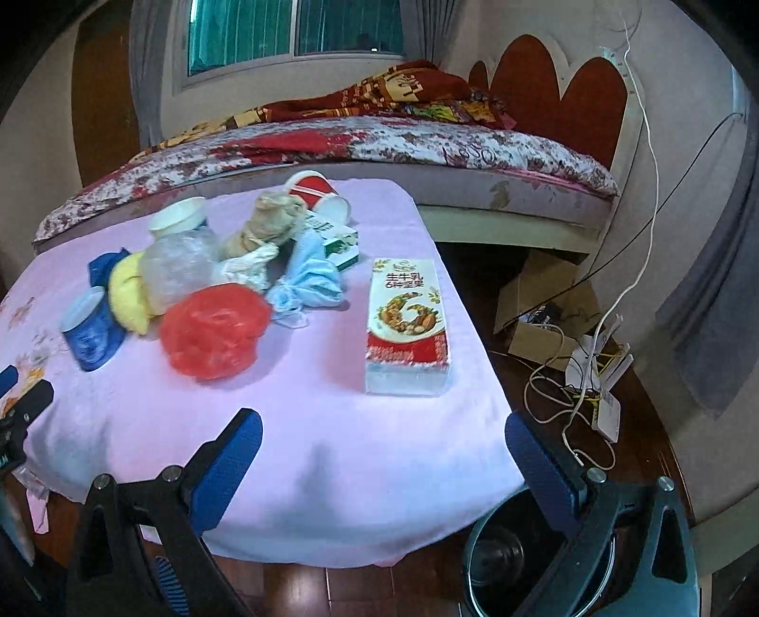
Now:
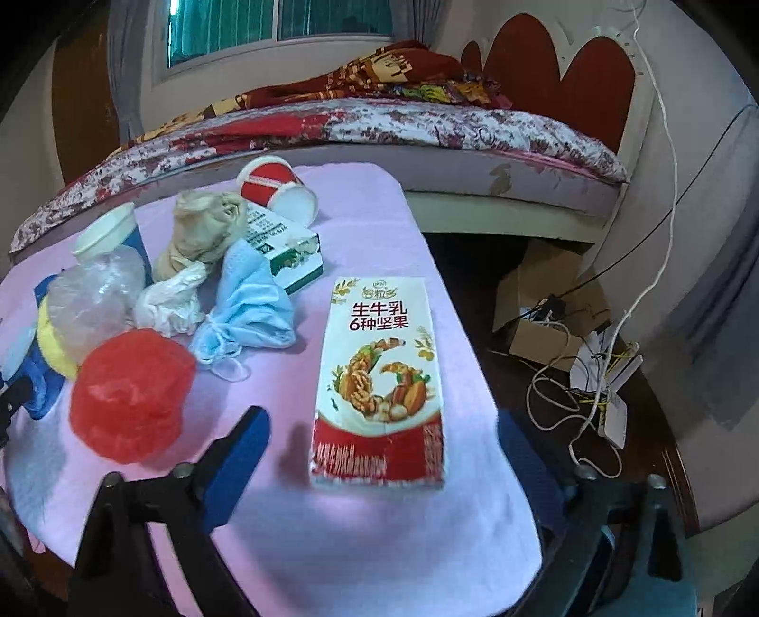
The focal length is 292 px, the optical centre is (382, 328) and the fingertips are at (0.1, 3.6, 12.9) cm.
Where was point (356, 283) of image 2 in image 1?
[388, 261]
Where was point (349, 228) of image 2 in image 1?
[375, 230]
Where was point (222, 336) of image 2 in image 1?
[291, 294]
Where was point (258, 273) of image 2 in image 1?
[319, 253]
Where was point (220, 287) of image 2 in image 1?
[292, 260]
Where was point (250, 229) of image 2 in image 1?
[304, 225]
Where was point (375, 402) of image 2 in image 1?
[404, 325]
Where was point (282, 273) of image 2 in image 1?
[331, 257]
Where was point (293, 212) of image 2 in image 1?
[332, 216]
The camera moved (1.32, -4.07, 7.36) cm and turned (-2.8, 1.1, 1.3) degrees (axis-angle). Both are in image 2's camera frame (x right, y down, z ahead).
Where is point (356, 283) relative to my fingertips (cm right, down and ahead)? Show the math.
Same point in image 1: (388, 261)
Lens distortion: small
Without the rotation = (388, 261) rotated by (2.8, -1.1, -1.3) degrees = (381, 246)
Shift in y = 246 - 283 = -37 px
Pixels from centre = 246 - 328 = -82 px
Depth = (focal length · move down - pixels from centre · move ahead) / shift = (292 · (-4.07) - (-82) · 7.36) / (-37) = (-1188.44 - (-603.52)) / (-37) = -584.92 / (-37) = 15.8 cm
Right of the camera = (x - centre x) · depth / focal length = (356 - 382) · 15.8 / 292 = -1.4 cm
Down from the camera = (y - centre y) · depth / focal length = (283 - 328) · 15.8 / 292 = -2.4 cm
From the fingertips = (right, down, depth) - fingertips = (-1.4, -2.4, 15.8) - (0.1, 3.6, 12.9) = (-1.5, -6.0, 2.9) cm
Would the fingertips close on that exact spot? no
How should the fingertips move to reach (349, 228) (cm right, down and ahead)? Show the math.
Same point in image 1: (375, 230)
Lens distortion: small
Without the rotation = (375, 230) rotated by (2.8, -1.1, -1.3) degrees = (367, 214)
Shift in x = 367 - 349 = 18 px
Pixels from centre = 367 - 382 = -15 px
Depth = (focal length · move right - pixels from centre · move ahead) / shift = (292 · 1.32 - (-15) · 7.36) / 18 = (385.44 - (-110.4)) / 18 = 495.84 / 18 = 27.5 cm
Right of the camera ≈ -3.3 cm
Down from the camera ≈ -9.9 cm
From the fingertips = (right, down, depth) - fingertips = (-3.3, -9.9, 27.5) - (0.1, 3.6, 12.9) = (-3.4, -13.5, 14.6) cm
Would the fingertips close on that exact spot? no
